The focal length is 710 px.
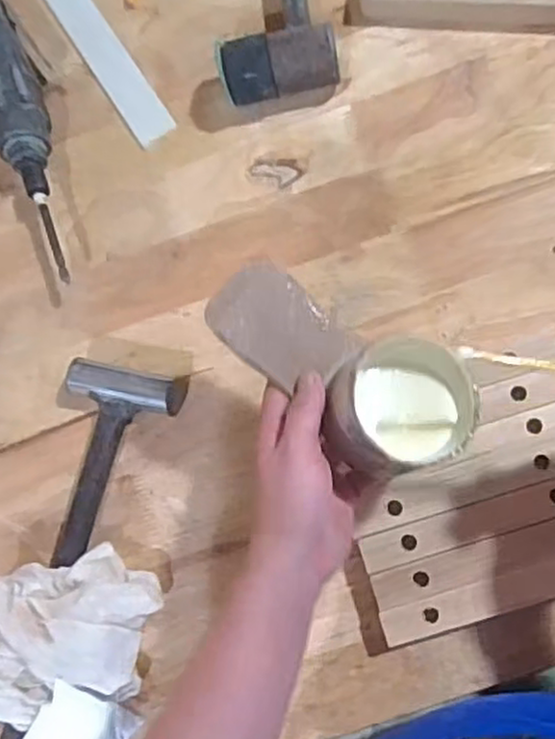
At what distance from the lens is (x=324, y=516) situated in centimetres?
39.4

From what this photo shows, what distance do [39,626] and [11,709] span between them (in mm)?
71

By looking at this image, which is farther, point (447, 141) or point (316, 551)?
point (447, 141)

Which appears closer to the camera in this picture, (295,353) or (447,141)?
(295,353)

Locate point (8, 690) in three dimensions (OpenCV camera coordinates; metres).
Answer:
(-0.188, 0.229, 0.511)

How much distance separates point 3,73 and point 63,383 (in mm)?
252

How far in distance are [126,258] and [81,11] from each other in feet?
0.760

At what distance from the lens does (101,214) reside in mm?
629

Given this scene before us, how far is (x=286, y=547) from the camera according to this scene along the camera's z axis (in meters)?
0.379

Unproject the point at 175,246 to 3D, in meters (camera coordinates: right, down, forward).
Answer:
(-0.080, -0.098, 0.609)

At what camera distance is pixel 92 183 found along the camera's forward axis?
0.636 m

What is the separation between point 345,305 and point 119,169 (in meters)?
0.229

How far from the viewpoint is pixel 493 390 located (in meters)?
0.496

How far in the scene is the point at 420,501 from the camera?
1.616 feet

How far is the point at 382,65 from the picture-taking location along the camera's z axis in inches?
23.61

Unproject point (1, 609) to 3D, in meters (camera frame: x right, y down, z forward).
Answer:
(-0.192, 0.171, 0.515)

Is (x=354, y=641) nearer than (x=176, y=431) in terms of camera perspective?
Yes

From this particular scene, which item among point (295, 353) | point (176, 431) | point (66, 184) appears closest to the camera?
point (295, 353)

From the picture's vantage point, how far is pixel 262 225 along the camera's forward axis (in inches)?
23.36

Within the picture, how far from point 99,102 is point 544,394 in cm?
44.9

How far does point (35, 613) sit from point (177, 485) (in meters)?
0.132

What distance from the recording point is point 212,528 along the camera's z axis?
1.796 ft

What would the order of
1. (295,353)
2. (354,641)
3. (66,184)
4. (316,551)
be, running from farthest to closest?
(66,184) → (354,641) → (295,353) → (316,551)
